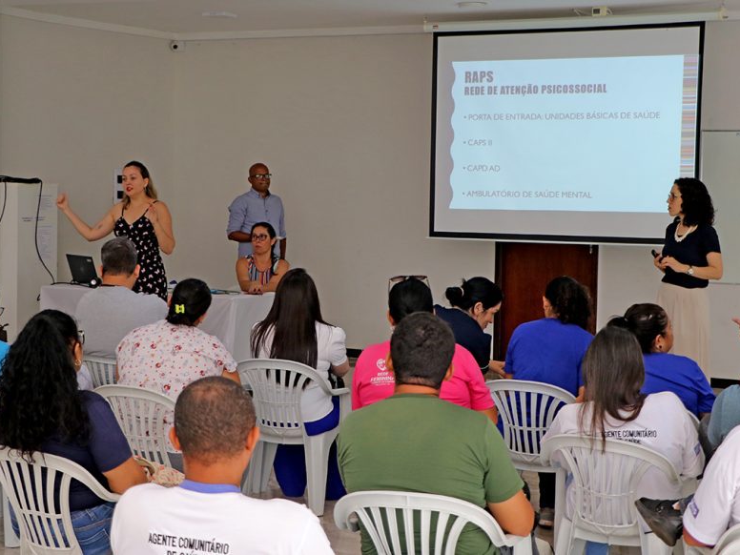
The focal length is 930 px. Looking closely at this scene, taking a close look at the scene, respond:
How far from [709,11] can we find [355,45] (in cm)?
303

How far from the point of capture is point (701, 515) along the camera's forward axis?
7.35 feet

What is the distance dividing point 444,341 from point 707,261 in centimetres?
366

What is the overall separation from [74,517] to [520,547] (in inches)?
51.5

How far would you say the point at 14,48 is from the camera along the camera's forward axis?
756 centimetres

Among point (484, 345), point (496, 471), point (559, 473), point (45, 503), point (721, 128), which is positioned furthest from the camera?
point (721, 128)

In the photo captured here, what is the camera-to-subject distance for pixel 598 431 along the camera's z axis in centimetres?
305

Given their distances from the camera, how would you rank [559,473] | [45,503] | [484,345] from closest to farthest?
[45,503], [559,473], [484,345]

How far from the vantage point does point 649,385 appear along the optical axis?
11.1 ft

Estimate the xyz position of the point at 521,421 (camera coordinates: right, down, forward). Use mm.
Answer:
(640, 607, 3947)

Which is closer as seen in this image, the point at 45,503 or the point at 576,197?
the point at 45,503

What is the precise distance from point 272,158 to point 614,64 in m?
3.28

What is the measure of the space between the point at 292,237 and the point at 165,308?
164 inches

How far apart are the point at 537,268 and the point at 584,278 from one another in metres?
0.40

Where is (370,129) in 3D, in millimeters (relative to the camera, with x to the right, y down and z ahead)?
(4, -1334, 8398)

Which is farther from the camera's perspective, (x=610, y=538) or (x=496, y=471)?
(x=610, y=538)

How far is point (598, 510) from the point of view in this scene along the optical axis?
3.12m

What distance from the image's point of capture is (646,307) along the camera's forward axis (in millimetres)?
3431

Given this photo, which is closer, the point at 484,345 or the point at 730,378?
the point at 484,345

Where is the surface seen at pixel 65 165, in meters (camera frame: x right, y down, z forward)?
(-2.64, -0.97, 8.10)

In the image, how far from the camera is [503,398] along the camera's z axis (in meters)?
3.92

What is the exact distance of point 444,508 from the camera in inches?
89.2

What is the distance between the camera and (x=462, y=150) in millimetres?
7688
